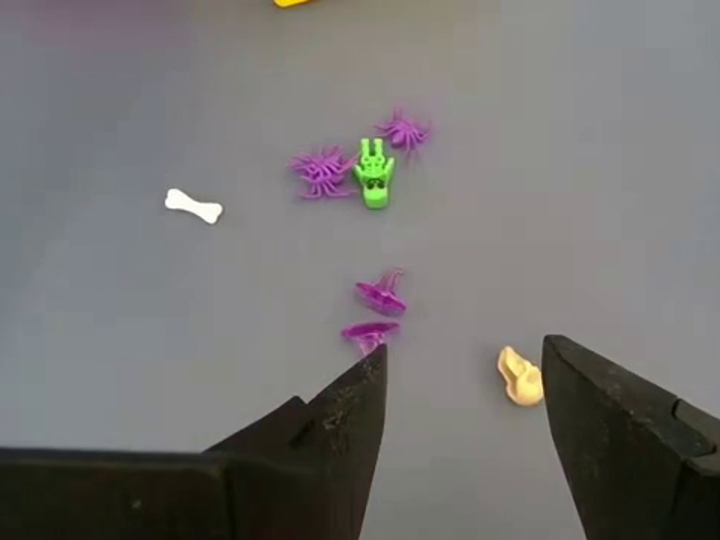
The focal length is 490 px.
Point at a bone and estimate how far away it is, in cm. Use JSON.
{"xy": [180, 201], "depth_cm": 21.8}
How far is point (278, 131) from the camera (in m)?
0.242
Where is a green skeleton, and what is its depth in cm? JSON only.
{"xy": [377, 165], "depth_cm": 23.0}
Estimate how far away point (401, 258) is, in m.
0.222
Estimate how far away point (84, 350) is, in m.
0.192
